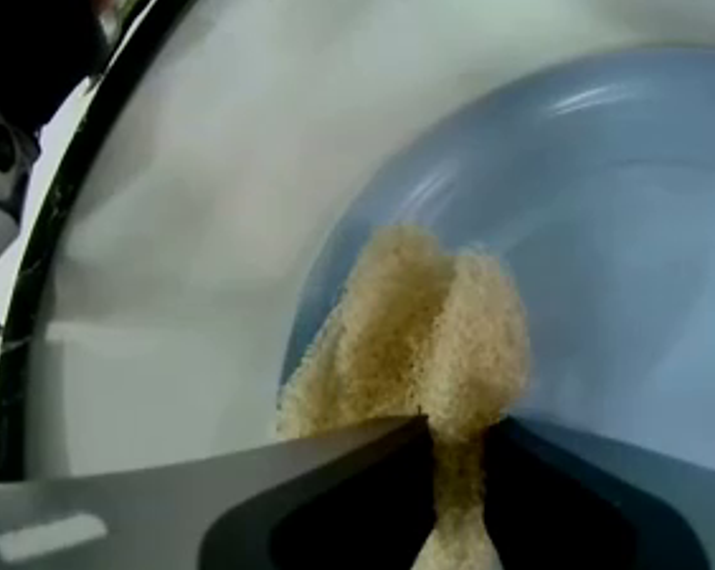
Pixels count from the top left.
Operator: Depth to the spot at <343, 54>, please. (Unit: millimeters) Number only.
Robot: 182
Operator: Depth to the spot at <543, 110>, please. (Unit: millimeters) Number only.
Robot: 135
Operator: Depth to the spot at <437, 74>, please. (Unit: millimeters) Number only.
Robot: 170
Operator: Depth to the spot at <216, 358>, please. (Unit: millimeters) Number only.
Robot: 195
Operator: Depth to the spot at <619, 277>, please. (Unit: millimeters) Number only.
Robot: 122
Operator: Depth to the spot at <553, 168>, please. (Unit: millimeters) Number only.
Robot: 136
